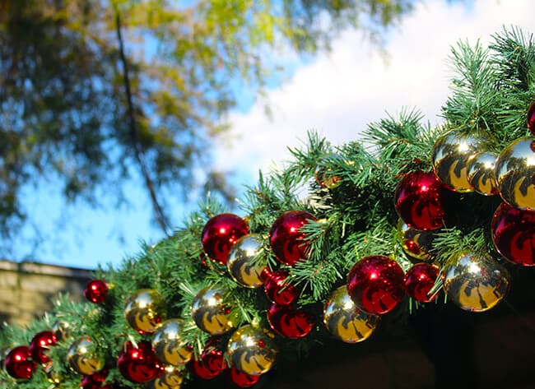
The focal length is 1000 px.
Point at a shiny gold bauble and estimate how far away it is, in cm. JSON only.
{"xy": [475, 281], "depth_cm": 122.9}
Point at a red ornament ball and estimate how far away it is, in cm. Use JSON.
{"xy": [376, 284], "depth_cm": 129.8}
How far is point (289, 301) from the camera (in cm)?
144.0
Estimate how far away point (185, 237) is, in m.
1.716
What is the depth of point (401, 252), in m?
1.389
